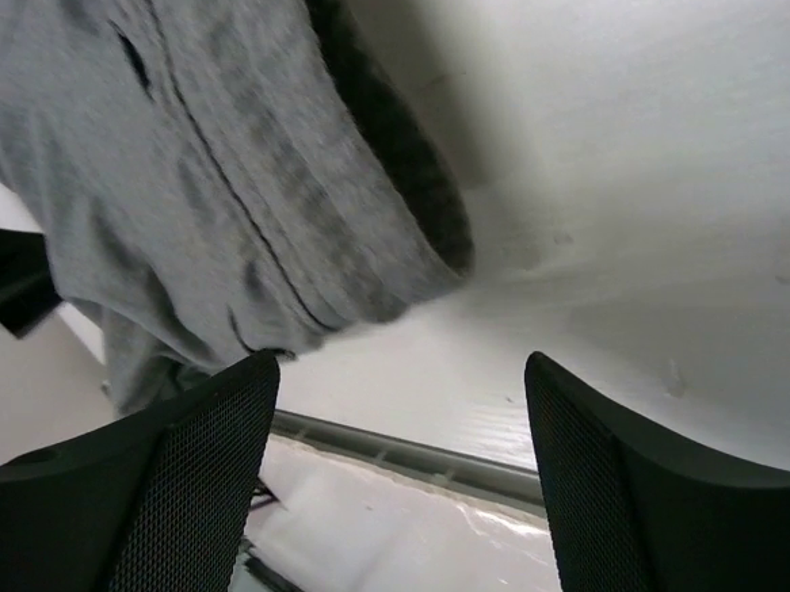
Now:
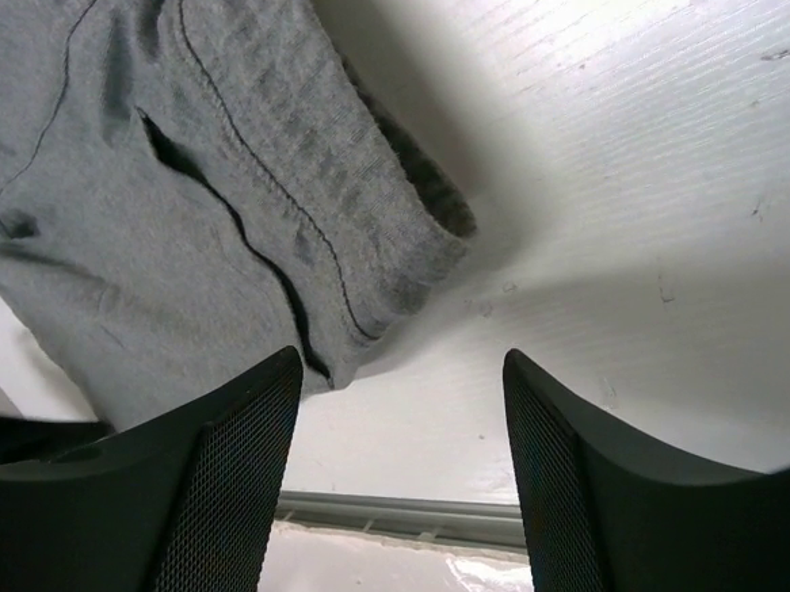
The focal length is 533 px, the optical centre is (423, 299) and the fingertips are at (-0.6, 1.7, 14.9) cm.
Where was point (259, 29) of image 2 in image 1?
out of view
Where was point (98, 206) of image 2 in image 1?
[80, 119]
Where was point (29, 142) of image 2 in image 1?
[0, 34]
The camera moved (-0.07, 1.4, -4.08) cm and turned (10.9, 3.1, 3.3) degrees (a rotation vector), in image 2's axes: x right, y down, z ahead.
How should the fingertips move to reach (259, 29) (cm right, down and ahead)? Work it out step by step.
In image 1: out of view, so can't triangulate
Depth by eye ≈ 14.4 cm
Right of the camera = (x - centre x) · depth / focal length = (259 - 423) · 14.4 / 533 = -4.4 cm
Down from the camera = (y - centre y) · depth / focal length = (29 - 299) · 14.4 / 533 = -7.3 cm
Offset = (right, down, depth) - fingertips = (-4.4, -7.3, 14.4) - (-0.6, 1.7, 14.9) = (-3.8, -9.0, -0.5) cm
Would closing now pinch that exact spot? no
